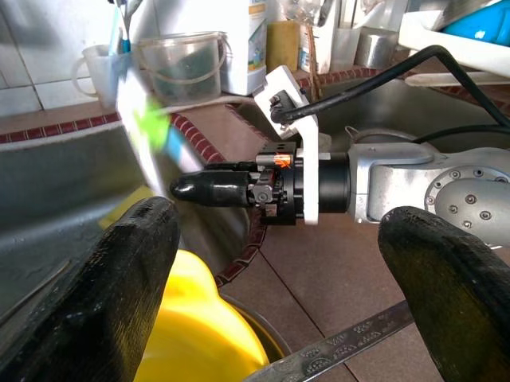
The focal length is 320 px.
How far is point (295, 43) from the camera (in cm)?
59.9
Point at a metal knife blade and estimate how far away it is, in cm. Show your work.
Position in the image: (335, 350)
Edges: (324, 340), (336, 365)
Size in pixels = sqrt((336 - 324)**2 + (365 - 340)**2) = 28 px
True size ~ 1.0 cm
Depth = focal length * true size / size in pixels = 320 * 1.0 / 28 = 11.4 cm
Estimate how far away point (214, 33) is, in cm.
46.5
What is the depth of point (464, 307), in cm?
6.5
